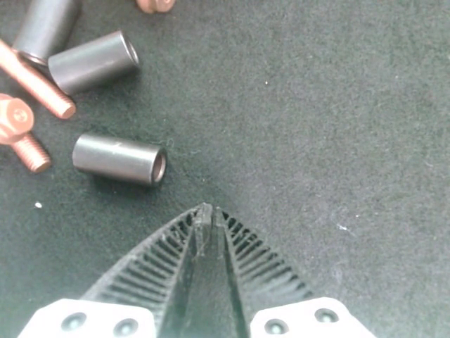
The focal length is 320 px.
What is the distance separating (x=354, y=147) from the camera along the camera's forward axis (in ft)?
0.465

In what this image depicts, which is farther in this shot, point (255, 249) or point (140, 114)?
point (140, 114)

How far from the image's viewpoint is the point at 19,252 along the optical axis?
140 mm

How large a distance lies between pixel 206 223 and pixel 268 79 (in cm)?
7.5

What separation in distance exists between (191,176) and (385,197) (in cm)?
8.6

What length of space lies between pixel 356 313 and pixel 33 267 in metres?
0.140

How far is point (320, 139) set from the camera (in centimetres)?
14.3

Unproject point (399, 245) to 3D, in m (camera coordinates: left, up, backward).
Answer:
(-0.071, -0.033, -0.135)

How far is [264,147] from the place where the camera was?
145 mm

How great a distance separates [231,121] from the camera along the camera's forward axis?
0.147m

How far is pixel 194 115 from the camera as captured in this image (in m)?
0.149

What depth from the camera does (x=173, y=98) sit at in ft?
0.494

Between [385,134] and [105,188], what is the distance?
0.129 m

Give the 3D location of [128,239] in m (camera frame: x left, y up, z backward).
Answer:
(0.045, -0.030, -0.138)

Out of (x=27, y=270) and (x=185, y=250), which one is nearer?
(x=185, y=250)

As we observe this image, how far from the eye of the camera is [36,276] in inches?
5.45
